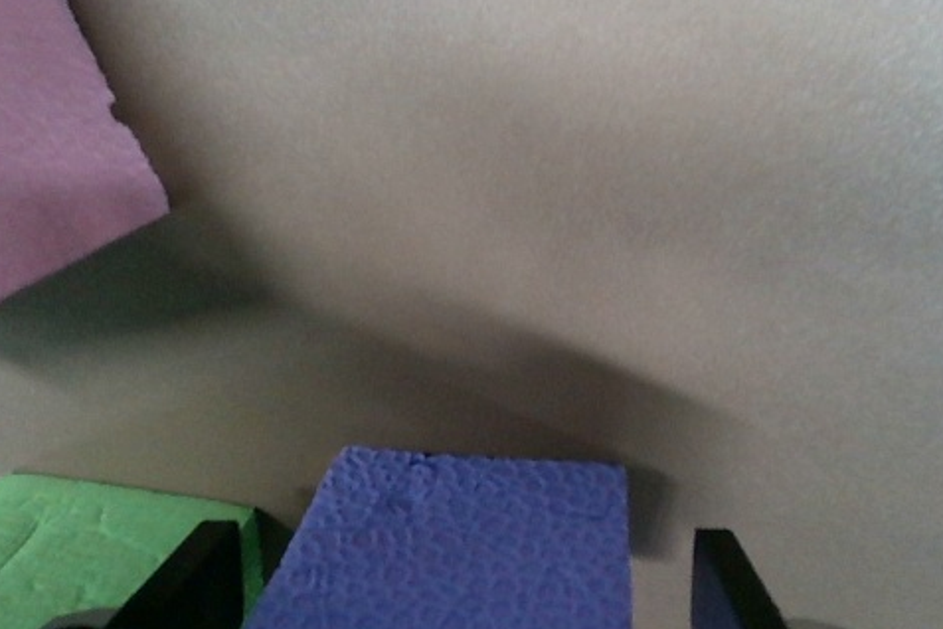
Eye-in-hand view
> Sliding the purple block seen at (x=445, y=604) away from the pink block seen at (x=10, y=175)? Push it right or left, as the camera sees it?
Right.
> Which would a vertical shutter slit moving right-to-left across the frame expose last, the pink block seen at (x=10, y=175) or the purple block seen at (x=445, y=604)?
The pink block.
